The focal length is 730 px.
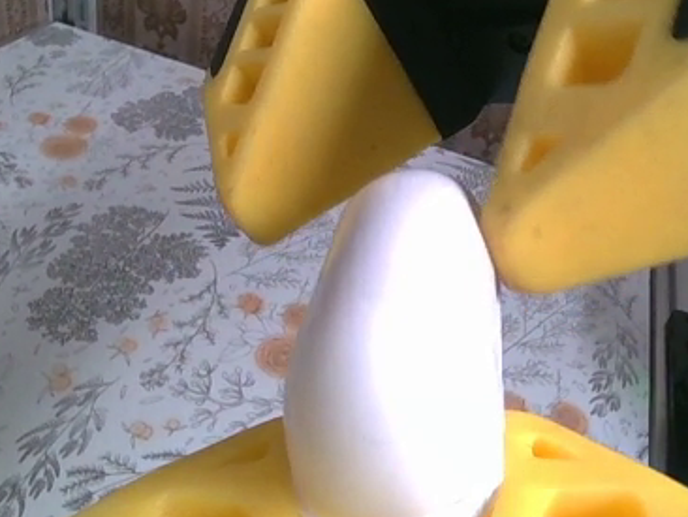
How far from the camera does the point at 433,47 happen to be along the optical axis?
0.567 ft

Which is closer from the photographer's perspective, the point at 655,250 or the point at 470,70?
the point at 655,250

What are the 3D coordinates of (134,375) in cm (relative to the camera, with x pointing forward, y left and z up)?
(48.5, 13.3, -7.4)

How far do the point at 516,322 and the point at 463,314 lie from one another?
0.523 metres

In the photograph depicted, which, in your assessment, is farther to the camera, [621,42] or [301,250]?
[301,250]

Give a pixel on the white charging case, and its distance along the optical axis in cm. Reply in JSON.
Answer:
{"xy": [397, 358], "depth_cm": 6.7}

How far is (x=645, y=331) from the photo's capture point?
596 millimetres

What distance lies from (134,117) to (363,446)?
0.703 m

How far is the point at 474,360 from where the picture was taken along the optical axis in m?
0.072

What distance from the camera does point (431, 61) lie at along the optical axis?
0.173 metres

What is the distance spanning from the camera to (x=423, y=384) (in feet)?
0.218

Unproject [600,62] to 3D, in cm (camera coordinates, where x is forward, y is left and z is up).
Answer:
(9.5, -3.5, 2.6)

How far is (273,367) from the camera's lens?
1.667 feet

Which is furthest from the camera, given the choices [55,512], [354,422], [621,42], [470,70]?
[55,512]

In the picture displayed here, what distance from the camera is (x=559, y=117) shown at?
92 millimetres

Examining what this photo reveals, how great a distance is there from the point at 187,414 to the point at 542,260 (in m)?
0.403

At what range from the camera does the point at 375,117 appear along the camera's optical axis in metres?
0.161

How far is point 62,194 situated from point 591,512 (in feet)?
1.979
